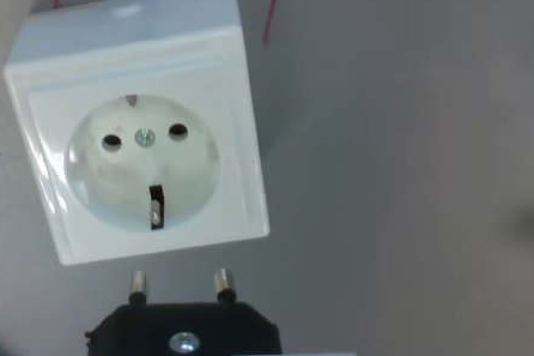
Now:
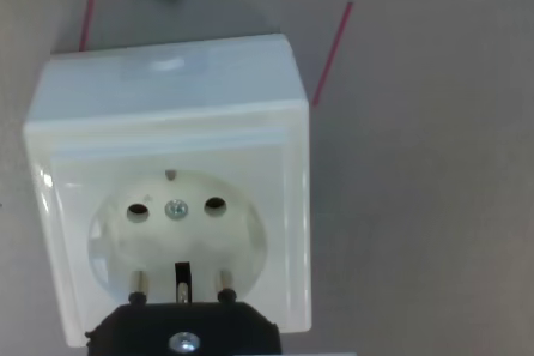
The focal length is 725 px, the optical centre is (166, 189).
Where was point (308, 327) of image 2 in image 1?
[266, 233]
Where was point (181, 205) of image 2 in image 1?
[149, 134]
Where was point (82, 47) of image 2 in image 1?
[55, 5]
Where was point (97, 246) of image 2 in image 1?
[76, 171]
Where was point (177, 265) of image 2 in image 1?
[151, 188]
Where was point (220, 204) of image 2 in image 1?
[183, 130]
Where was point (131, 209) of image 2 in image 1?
[105, 140]
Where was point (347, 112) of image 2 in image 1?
[296, 45]
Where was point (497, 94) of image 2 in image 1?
[428, 18]
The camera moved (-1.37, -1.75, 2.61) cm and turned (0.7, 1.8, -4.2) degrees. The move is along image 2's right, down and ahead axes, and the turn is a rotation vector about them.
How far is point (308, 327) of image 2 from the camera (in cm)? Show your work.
Same point in image 1: (266, 233)
Lens distortion: small
Without the rotation = (266, 233) rotated by (-0.7, -1.8, 4.2) degrees = (239, 248)
Disparity in y = 248 − 327 = -79 px
Pixels from centre = 248 − 189 = 59 px
Depth = (focal length × move down − pixels from centre × move ahead) / disparity = (725 × (-1.75) − 59 × 2.61) / (-79) = (-1268.75 − 153.99) / (-79) = -1422.74 / (-79) = 18.0 cm
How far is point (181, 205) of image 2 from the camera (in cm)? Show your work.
Same point in image 1: (149, 134)
Lens distortion: small
Without the rotation = (149, 134) rotated by (-0.7, -1.8, 4.2) degrees = (130, 141)
Disparity in y = 141 − 205 = -64 px
Pixels from centre = 141 − 189 = -48 px
Depth = (focal length × move down − pixels from centre × move ahead) / disparity = (725 × (-1.75) − (-48) × 2.61) / (-64) = (-1268.75 − (-125.28)) / (-64) = -1143.47 / (-64) = 17.9 cm
